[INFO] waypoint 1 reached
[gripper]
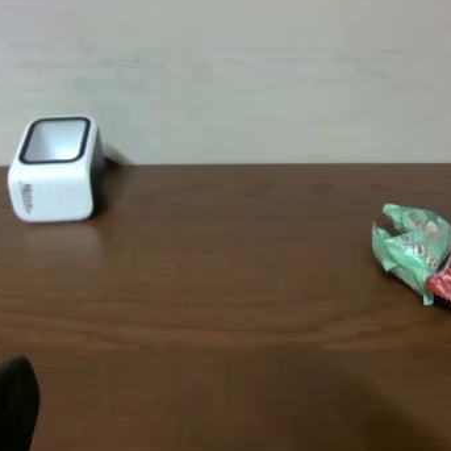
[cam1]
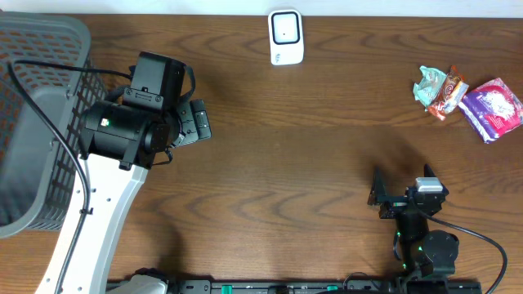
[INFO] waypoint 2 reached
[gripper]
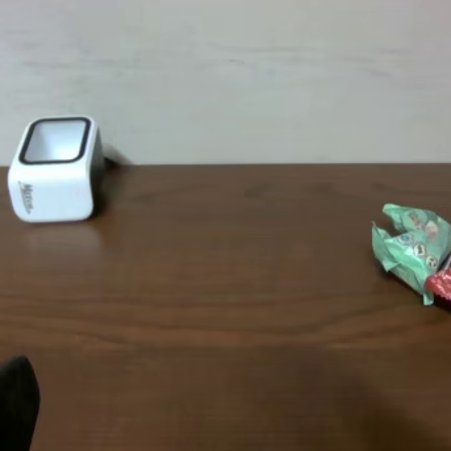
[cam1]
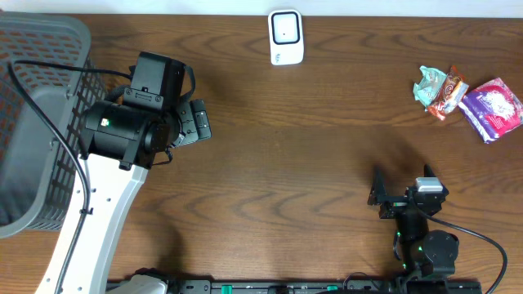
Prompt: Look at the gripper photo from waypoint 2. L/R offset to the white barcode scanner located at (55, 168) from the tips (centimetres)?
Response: Best guess: 19.8 centimetres left.

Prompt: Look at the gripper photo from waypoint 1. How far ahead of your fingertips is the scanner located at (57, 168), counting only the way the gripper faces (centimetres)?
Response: The scanner located at (57, 168): 36.2 centimetres.

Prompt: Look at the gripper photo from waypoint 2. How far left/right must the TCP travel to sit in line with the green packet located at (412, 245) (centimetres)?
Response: Something like 14.3 centimetres right.

